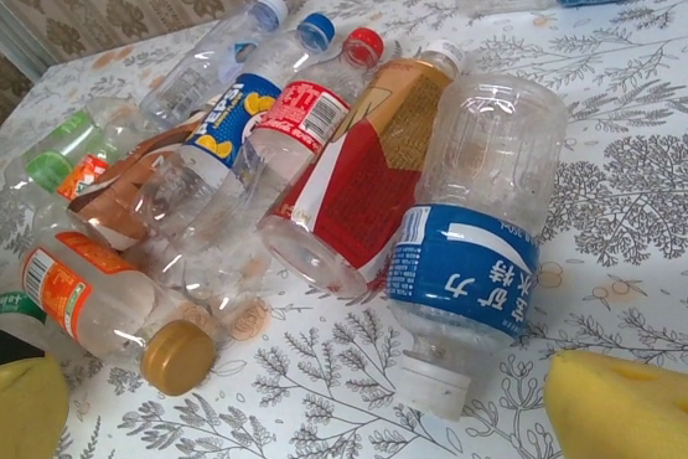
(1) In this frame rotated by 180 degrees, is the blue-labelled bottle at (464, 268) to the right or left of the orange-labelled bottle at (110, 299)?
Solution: left
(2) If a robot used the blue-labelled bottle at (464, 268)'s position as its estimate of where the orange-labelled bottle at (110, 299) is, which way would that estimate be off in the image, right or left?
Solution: right
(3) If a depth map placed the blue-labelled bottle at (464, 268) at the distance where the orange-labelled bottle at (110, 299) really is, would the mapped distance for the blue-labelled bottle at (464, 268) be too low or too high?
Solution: too high
